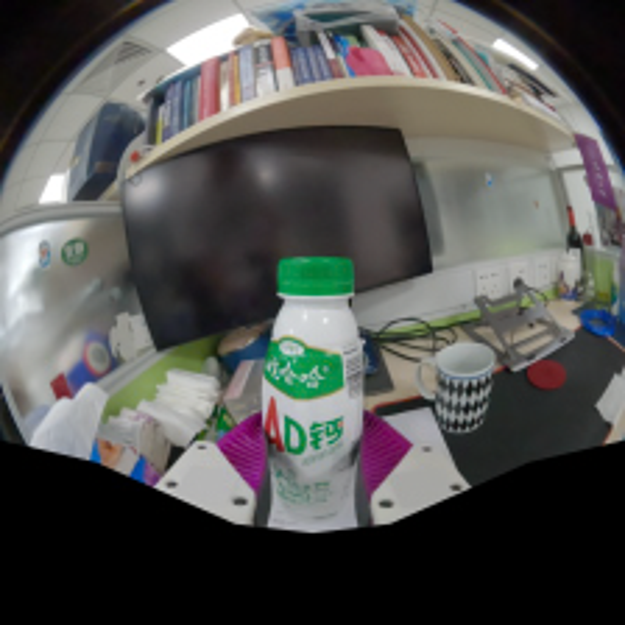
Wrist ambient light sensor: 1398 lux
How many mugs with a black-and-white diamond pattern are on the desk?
One

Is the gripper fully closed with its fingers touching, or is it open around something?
The gripper is open around a bottle, with its fingers on either side of it.

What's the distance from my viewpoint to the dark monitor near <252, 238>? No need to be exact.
~42 centimetres

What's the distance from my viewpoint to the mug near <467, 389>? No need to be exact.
~26 centimetres

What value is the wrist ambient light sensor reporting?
1398 lux

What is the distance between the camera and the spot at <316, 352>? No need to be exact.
~9 centimetres

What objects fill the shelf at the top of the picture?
Books

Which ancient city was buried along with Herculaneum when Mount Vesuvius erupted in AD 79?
Pompeii was buried by the eruption of Mount Vesuvius.

